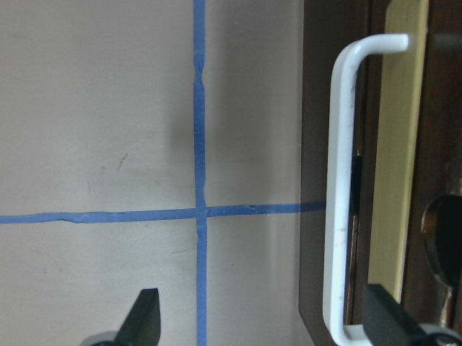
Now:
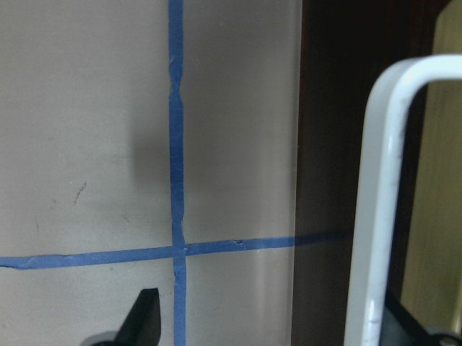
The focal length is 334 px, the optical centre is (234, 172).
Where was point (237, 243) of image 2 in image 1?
[250, 207]
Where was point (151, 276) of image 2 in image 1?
[178, 233]
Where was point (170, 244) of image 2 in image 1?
[194, 207]
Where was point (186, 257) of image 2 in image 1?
[207, 218]
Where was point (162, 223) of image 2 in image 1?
[187, 189]
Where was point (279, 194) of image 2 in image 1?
[286, 166]
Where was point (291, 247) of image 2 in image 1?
[298, 213]
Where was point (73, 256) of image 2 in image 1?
[116, 213]
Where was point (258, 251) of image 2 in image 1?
[268, 216]
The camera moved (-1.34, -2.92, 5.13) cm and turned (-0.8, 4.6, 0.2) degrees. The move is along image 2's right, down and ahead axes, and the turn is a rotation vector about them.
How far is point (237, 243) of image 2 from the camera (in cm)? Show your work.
Same point in image 1: (250, 207)
Lens distortion: small
With the camera's turn undone = (250, 207) rotated by (0.8, -4.6, -0.2) degrees = (223, 202)
Disparity in y = 202 - 243 = -41 px
Pixels from centre = 202 - 172 = 30 px
Depth = (focal length × move down - pixels from centre × move ahead) / disparity = (334 × (-2.92) - 30 × 5.13) / (-41) = (-975.28 - 153.9) / (-41) = -1129.18 / (-41) = 27.5 cm
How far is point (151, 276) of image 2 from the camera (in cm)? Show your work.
Same point in image 1: (178, 233)
Lens distortion: small
With the camera's turn undone = (178, 233) rotated by (0.8, -4.6, -0.2) degrees = (150, 229)
Disparity in y = 229 - 276 = -47 px
Pixels from centre = 229 - 172 = 57 px
Depth = (focal length × move down - pixels from centre × move ahead) / disparity = (334 × (-2.92) - 57 × 5.13) / (-47) = (-975.28 - 292.41) / (-47) = -1267.69 / (-47) = 27.0 cm
